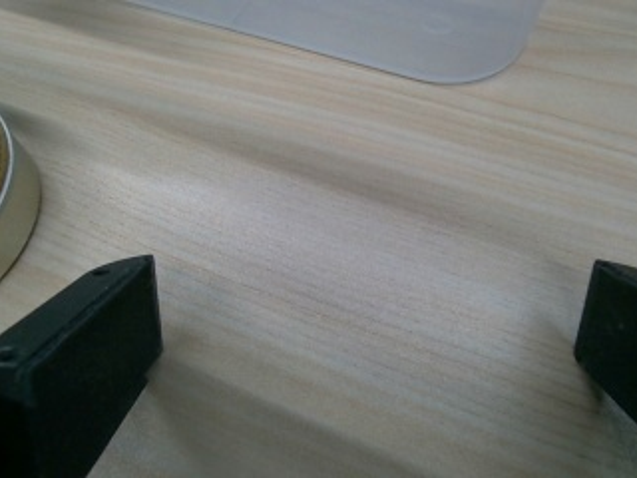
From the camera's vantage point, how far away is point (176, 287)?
10.2 centimetres

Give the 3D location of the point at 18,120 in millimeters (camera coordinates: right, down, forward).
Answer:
(-88, -35, 127)

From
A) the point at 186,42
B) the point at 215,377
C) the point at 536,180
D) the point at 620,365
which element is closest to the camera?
the point at 620,365

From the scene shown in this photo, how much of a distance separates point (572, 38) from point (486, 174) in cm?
6.6

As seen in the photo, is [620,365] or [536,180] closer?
[620,365]

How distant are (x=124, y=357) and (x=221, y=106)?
8.2cm

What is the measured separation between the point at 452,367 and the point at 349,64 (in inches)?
3.72

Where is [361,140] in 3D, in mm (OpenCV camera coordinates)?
(12, -28, 121)

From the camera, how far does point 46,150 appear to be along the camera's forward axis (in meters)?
0.121

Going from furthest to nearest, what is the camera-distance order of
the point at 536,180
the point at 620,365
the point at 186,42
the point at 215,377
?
the point at 186,42, the point at 536,180, the point at 215,377, the point at 620,365

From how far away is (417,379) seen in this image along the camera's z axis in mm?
91

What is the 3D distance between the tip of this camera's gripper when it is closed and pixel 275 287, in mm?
24

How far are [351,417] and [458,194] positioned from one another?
0.062m

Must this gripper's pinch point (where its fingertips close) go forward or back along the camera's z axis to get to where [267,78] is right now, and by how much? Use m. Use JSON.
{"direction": "forward", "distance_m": 0.020}

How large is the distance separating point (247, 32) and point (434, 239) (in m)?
0.093

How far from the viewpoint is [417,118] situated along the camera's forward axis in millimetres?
124

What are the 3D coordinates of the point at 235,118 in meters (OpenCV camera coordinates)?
(-0.024, -0.035, 0.126)

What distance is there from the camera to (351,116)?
125mm

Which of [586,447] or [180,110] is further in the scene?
[180,110]

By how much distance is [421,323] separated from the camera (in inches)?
3.80

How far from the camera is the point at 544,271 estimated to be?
0.102 meters

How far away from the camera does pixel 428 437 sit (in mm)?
86

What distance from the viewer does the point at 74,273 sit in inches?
4.08

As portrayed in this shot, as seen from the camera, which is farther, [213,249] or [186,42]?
[186,42]

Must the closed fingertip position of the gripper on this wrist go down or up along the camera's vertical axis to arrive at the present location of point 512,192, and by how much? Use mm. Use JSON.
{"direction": "up", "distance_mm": 19}

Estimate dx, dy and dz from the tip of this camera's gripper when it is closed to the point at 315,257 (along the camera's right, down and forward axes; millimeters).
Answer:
(-11, -2, -8)

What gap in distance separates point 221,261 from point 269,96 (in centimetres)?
5.5
